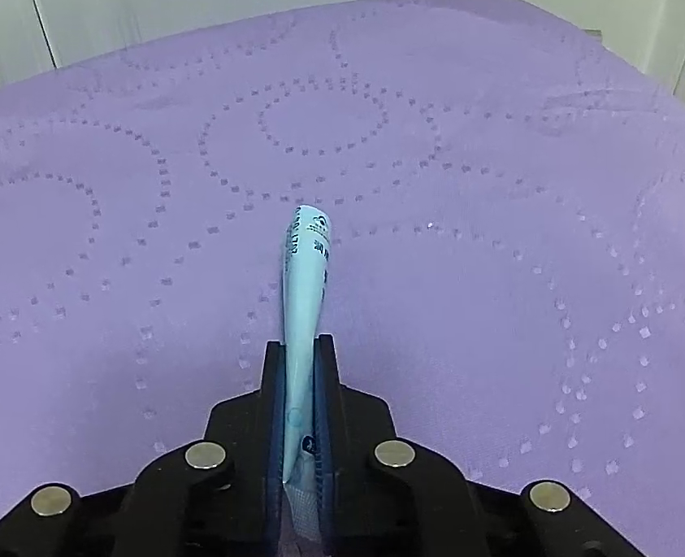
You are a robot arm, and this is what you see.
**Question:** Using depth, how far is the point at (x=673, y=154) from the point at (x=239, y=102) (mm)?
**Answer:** 222 millimetres

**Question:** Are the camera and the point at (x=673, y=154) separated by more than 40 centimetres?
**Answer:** nope

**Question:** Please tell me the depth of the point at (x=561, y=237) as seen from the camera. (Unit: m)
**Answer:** 0.172 metres

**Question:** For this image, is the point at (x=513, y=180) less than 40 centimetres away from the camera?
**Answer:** yep

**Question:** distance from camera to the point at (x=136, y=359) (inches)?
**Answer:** 5.6 inches

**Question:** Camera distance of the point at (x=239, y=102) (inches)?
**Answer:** 9.0 inches

